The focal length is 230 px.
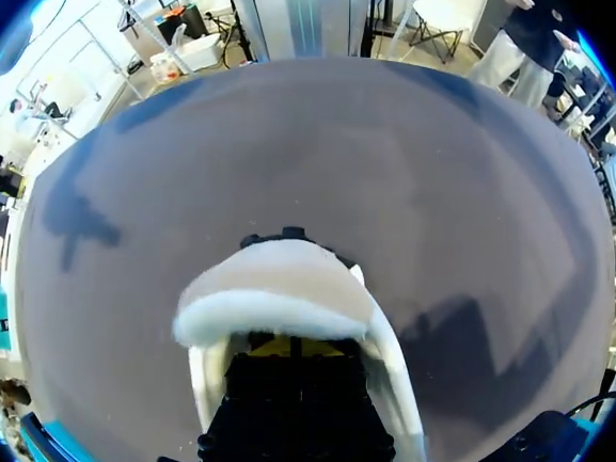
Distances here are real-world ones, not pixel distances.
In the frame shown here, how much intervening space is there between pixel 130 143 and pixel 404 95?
1.155ft

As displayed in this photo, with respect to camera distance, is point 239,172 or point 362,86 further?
point 362,86

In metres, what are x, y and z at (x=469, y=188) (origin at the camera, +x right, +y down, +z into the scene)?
(0.153, -0.043, 0.172)

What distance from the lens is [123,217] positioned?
188mm

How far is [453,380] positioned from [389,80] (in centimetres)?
31.7

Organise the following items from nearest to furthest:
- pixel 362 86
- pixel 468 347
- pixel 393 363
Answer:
pixel 393 363 → pixel 468 347 → pixel 362 86

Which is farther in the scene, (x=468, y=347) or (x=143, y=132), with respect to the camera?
(x=143, y=132)

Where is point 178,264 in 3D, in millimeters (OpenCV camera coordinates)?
(-109, 27, 168)

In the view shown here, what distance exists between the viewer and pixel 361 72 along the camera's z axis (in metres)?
0.22

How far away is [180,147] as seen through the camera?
206mm

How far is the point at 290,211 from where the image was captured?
17.4 cm

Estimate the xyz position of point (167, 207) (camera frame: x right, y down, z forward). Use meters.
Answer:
(-0.134, -0.024, 0.185)

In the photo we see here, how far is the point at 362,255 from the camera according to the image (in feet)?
0.53

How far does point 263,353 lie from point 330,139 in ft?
0.58

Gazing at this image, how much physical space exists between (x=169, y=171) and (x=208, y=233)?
93mm

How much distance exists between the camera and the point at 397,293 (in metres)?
0.15

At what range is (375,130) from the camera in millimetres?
194

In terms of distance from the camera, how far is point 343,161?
185 mm

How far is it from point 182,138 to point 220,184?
93 mm

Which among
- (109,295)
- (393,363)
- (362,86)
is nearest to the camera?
(393,363)

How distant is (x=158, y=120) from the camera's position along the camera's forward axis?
22.7cm

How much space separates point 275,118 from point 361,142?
8.7 centimetres

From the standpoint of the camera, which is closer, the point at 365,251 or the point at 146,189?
the point at 365,251
